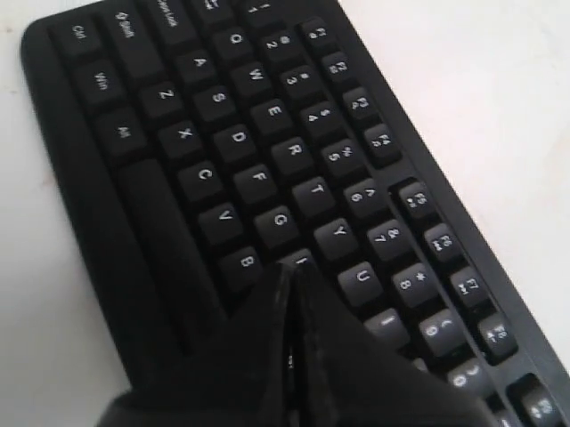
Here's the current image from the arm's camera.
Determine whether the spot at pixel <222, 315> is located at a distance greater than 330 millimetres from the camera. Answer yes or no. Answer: No
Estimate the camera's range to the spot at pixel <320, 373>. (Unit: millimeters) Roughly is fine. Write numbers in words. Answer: Sixty-four millimetres
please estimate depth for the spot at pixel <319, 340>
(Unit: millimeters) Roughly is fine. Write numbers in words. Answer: Seventy-six millimetres
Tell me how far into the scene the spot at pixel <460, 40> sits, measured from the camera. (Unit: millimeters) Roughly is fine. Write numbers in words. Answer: Two hundred forty-one millimetres
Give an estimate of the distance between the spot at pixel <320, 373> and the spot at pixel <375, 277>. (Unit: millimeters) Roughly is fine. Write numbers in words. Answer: One hundred eight millimetres
